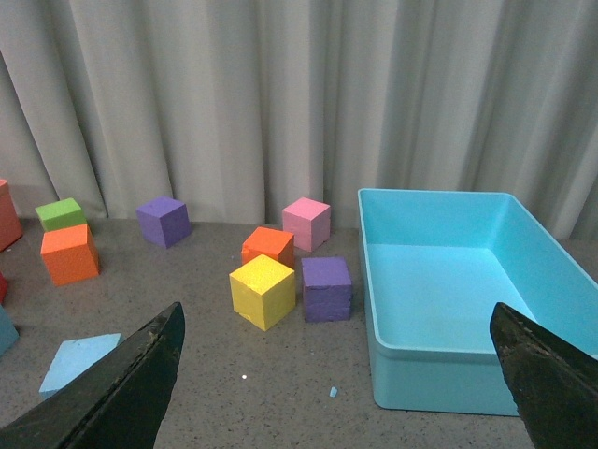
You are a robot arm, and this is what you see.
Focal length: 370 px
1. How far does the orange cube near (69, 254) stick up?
In this pose, the height of the orange cube near (69, 254) is 0.060m.
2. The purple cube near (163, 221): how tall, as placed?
As it sits, the purple cube near (163, 221) is 0.059m tall.
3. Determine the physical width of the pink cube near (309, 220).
The real-world width of the pink cube near (309, 220) is close to 0.079m.
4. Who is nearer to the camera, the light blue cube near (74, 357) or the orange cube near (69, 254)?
In the depth comparison of the light blue cube near (74, 357) and the orange cube near (69, 254), the closer one is the light blue cube.
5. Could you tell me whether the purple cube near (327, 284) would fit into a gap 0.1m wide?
yes
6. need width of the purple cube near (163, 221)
The real-world width of the purple cube near (163, 221) is close to 0.087m.
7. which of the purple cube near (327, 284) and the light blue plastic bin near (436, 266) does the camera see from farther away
When the purple cube near (327, 284) and the light blue plastic bin near (436, 266) are compared by camera distance, the farther is the light blue plastic bin.
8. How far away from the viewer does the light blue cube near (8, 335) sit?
The camera sees the light blue cube near (8, 335) at a depth of 0.449m.
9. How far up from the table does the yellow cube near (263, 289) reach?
The yellow cube near (263, 289) stands 0.063m high.
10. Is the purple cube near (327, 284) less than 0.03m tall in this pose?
no
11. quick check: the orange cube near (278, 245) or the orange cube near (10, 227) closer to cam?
Weighing the orange cube near (278, 245) against the orange cube near (10, 227) for camera distance, the nearer is the orange cube near (278, 245).
